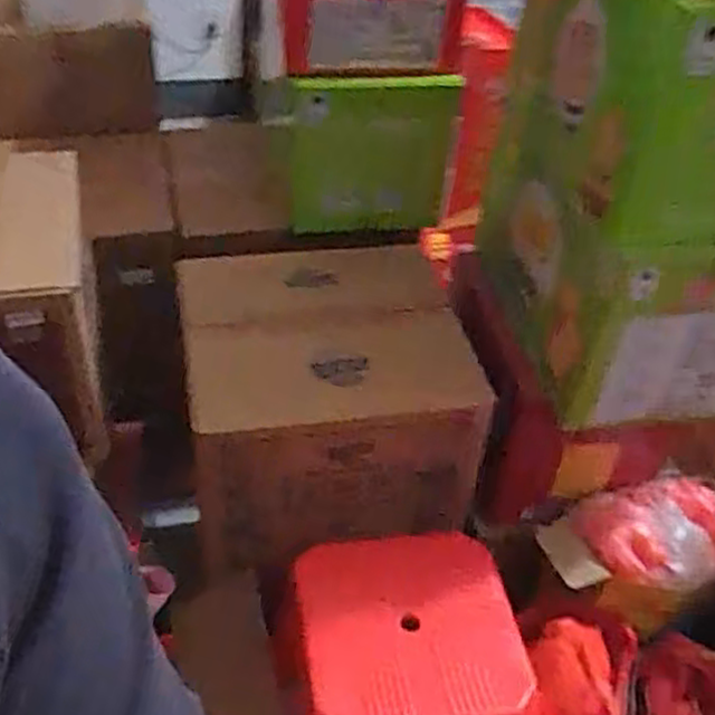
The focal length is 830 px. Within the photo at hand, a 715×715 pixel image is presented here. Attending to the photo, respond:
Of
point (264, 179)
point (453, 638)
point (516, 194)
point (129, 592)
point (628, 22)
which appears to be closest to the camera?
point (129, 592)

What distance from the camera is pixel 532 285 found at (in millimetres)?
1160

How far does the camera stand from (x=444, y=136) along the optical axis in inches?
49.05

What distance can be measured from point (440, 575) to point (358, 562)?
0.355 ft

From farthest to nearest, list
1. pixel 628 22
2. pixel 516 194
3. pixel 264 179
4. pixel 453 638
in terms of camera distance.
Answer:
pixel 264 179
pixel 516 194
pixel 453 638
pixel 628 22

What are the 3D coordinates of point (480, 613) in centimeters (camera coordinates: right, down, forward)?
(15.3, 31.9, 102.2)

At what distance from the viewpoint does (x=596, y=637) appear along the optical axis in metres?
1.154

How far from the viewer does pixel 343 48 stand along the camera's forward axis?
1.293 m

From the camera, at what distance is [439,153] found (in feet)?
4.170

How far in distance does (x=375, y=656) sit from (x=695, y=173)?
2.166 feet

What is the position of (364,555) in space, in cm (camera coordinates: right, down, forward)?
(0.9, 26.1, 108.2)

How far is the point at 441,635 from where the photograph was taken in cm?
100.6

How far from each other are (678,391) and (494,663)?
1.359 feet

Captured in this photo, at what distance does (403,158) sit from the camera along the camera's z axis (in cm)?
128.4

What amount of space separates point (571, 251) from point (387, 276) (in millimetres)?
284

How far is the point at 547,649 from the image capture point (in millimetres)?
1158

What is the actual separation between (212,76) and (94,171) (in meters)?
1.305

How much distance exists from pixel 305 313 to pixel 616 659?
637 millimetres

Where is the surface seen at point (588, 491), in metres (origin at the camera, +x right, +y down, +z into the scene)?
(0.351, 0.204, 1.270)

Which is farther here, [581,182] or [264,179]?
[264,179]

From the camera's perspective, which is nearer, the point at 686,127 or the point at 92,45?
the point at 686,127

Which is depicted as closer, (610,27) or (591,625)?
(610,27)

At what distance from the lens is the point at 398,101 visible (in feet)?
3.942
